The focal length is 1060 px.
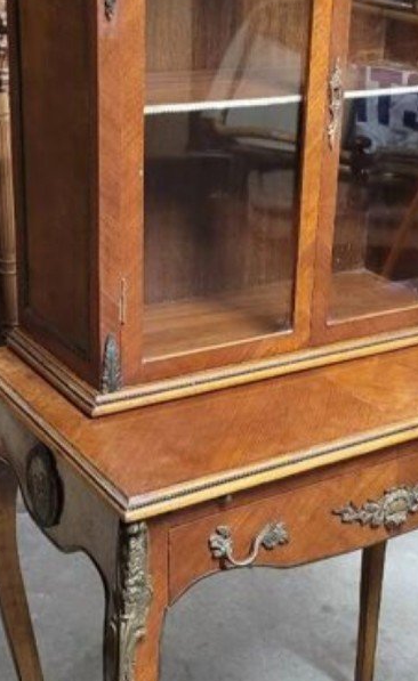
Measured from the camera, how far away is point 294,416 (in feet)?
3.90

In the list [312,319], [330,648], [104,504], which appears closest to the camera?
[104,504]

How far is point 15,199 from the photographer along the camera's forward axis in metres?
1.33

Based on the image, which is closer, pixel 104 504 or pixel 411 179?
pixel 104 504

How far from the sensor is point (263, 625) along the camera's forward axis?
6.85 feet

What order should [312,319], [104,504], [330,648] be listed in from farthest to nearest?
[330,648]
[312,319]
[104,504]

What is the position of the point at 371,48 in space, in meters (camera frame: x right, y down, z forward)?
(0.20, -0.35, 1.28)

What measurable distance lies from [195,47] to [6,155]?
5.59 feet

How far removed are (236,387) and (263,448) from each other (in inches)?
5.8

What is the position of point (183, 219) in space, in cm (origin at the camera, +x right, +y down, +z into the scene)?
(-3, -14, 126)

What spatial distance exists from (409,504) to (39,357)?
0.48 meters

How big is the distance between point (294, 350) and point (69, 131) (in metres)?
0.38

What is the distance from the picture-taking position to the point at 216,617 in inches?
83.0

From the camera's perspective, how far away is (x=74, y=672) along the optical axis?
6.36 feet

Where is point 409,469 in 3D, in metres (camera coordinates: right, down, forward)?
(0.24, 0.15, 1.23)

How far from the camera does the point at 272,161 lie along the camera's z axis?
1250mm

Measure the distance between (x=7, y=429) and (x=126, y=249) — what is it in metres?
0.32

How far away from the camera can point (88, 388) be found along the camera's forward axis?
3.91 ft

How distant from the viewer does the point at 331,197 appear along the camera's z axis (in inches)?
49.9

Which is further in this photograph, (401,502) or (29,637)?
(29,637)

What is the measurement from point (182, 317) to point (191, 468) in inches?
10.2

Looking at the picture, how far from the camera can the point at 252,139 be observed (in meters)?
1.23

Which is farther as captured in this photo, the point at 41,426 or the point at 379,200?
the point at 379,200
